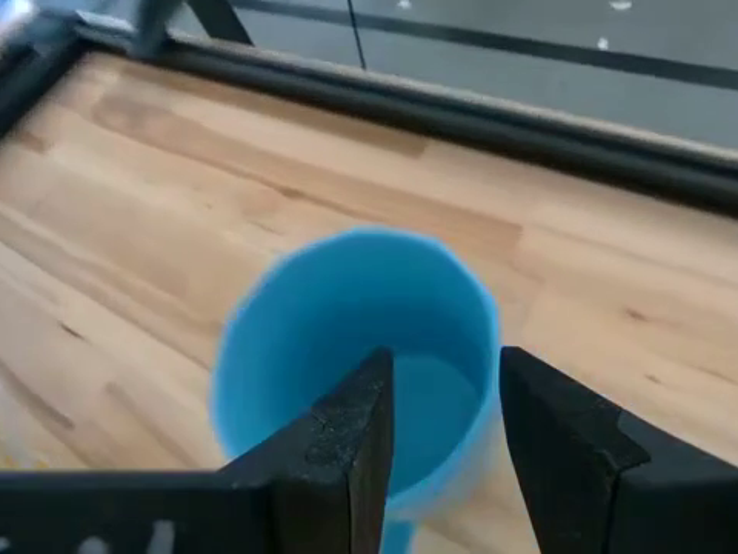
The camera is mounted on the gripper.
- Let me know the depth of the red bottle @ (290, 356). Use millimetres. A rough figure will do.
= Not in view
